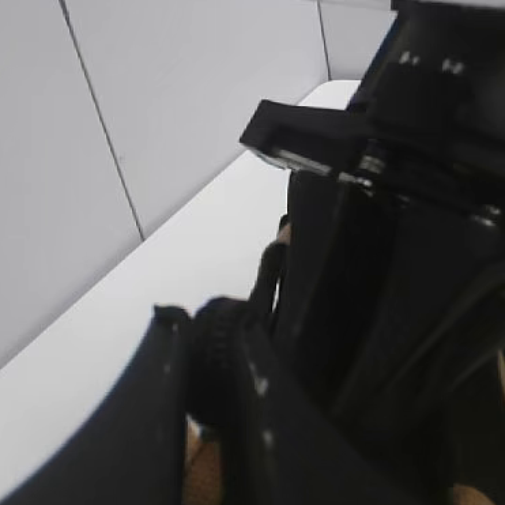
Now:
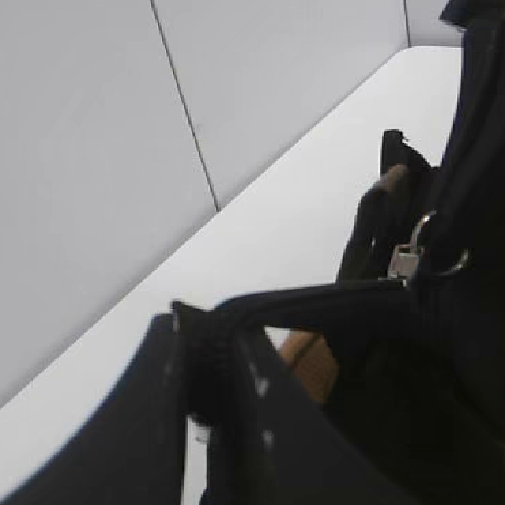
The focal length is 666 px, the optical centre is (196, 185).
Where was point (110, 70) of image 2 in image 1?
[31, 104]
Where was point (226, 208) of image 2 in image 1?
[151, 238]
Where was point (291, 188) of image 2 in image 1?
[214, 218]
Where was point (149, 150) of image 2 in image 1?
[71, 182]
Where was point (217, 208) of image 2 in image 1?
[141, 238]
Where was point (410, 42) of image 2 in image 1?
[330, 76]
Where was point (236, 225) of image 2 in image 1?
[159, 255]
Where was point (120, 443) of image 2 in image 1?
on the gripper
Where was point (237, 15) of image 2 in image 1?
[160, 51]
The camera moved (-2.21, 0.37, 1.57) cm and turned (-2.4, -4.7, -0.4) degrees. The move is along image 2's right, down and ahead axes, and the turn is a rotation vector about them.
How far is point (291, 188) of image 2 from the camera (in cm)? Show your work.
Same point in image 1: (214, 218)
Lens distortion: small
With the camera's turn undone = (214, 218) rotated by (2.4, 4.7, 0.4) degrees = (269, 190)
Shift in x = 269 - 291 = -22 px
Pixels from centre = 269 - 196 = 73 px
Depth = (focal length · move right - pixels from centre · move ahead) / shift = (666 · (-2.21) - 73 · 1.57) / (-22) = (-1471.86 - 114.61) / (-22) = -1586.47 / (-22) = 72.1 cm
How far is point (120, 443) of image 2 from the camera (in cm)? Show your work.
Same point in image 1: it moves with the camera, so can't triangulate
Depth ≈ 7.8 cm
